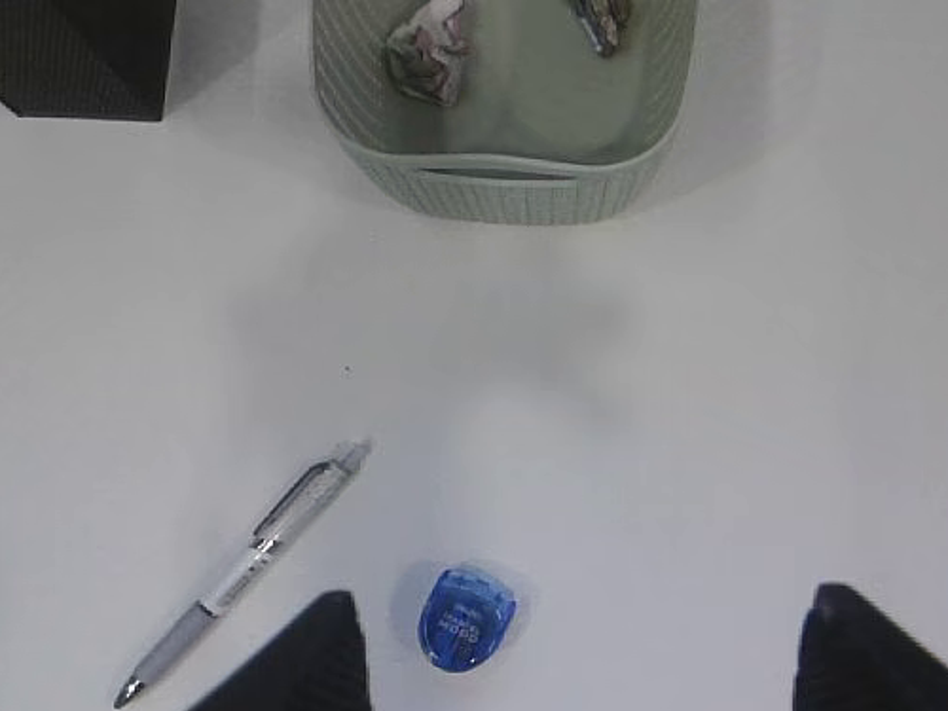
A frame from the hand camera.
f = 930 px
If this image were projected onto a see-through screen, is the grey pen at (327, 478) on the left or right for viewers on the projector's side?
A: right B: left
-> B
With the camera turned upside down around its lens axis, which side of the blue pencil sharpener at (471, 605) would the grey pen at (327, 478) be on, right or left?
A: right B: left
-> A
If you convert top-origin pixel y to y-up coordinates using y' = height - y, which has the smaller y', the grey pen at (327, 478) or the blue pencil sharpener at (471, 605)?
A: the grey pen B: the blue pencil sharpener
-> B
